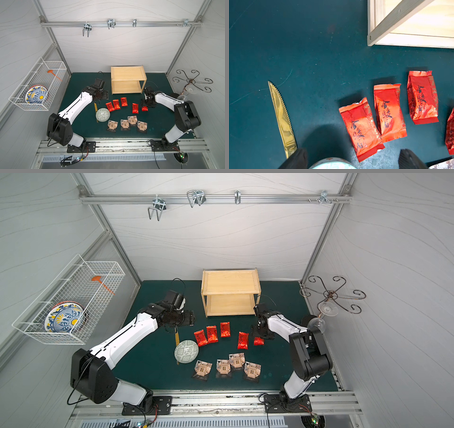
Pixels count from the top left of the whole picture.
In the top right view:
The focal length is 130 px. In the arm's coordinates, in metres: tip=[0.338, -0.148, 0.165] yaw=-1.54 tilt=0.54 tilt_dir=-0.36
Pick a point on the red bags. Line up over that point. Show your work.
Red bags: at (360, 129)
Spot straight below the gripper: (334, 113)
Gap right in the picture ≈ 0.042 m
Gap up in the picture ≈ -0.023 m
Picture right, in the arm's axes = (cos(yaw), sin(yaw)) = (cos(-1.54), sin(-1.54)) = (0.031, -1.000)
Picture up, in the arm's axes = (-sin(yaw), cos(yaw)) = (1.000, 0.031)
Move = gap right × picture right + gap up × picture up = 0.042 × (0.031, -1.000) + (-0.023) × (1.000, 0.031) = (-0.022, -0.043) m
Goal = tip + move = (0.338, -0.148) + (-0.022, -0.043) = (0.316, -0.191) m
Length of the move = √((-0.022)² + (-0.043)²) = 0.048 m
Lined up before moving (within 0.02 m)? 0.048 ≥ 0.02, so no
